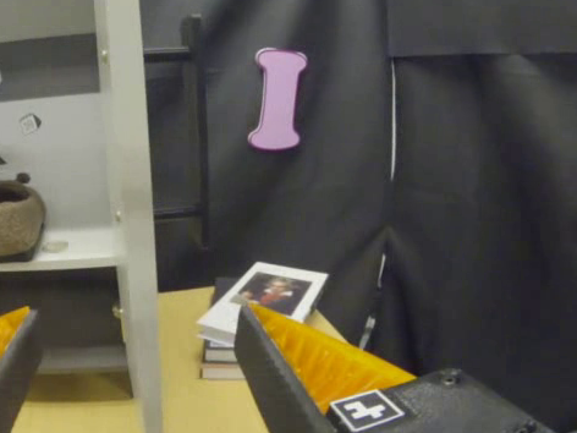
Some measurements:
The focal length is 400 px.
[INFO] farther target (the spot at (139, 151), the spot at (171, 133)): the spot at (171, 133)
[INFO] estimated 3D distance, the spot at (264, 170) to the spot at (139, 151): 91cm
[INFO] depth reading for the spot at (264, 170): 107cm
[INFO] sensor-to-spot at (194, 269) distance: 108cm
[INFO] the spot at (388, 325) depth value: 133cm
